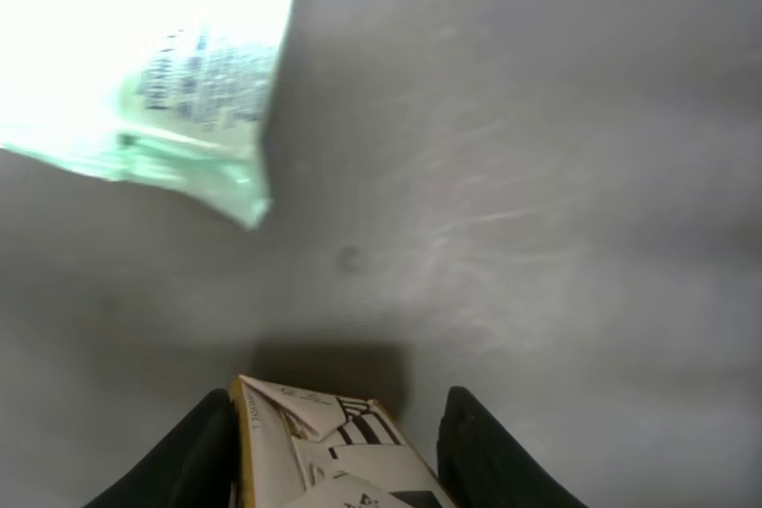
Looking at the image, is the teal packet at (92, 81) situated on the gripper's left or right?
Left.
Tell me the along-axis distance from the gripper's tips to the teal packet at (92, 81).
About 3.4 centimetres.
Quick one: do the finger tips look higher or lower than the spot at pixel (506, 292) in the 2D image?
Lower.
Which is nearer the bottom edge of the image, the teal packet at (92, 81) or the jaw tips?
The jaw tips.
